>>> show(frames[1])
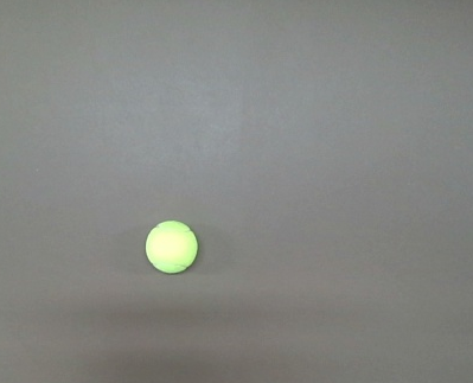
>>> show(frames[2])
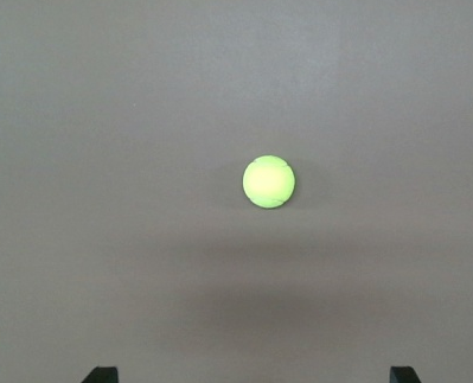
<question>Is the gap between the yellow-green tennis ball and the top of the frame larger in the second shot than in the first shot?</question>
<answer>No.</answer>
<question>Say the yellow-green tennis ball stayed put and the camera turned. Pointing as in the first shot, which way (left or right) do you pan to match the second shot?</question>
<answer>Left.</answer>
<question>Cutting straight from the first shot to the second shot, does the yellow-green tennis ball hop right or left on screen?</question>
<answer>Right.</answer>
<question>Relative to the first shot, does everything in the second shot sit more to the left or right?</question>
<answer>Right.</answer>
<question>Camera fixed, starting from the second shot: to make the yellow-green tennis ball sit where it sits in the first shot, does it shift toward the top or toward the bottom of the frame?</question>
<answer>Toward the bottom.</answer>
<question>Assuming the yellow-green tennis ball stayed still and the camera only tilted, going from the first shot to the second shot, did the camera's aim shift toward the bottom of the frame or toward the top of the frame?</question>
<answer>Toward the bottom of the frame.</answer>
